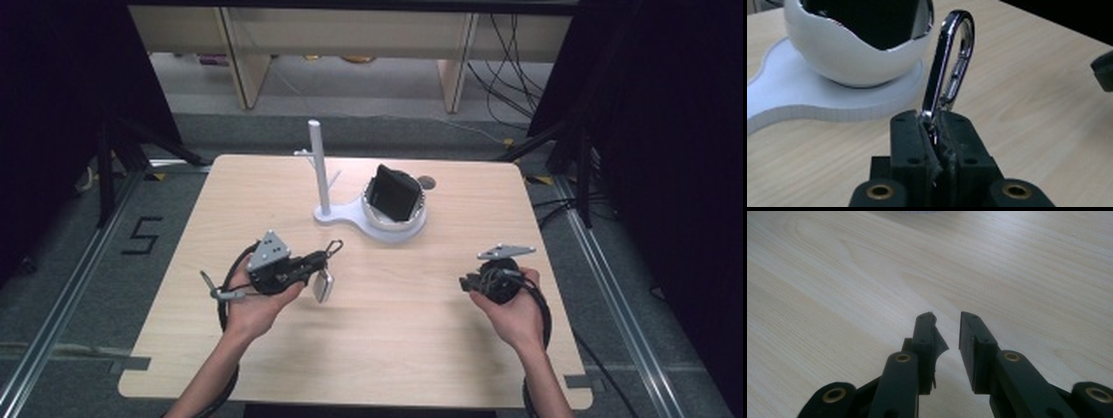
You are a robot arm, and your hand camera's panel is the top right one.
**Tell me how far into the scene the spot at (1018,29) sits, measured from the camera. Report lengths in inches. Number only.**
18.7

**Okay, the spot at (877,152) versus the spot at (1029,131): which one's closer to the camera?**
spot at (877,152)

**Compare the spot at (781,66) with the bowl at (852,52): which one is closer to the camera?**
bowl at (852,52)

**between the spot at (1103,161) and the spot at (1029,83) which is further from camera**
spot at (1029,83)

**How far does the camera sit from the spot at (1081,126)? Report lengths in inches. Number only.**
12.9

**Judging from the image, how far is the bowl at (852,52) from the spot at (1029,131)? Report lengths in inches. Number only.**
6.8

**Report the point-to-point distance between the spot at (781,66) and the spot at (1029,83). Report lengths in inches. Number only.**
10.2

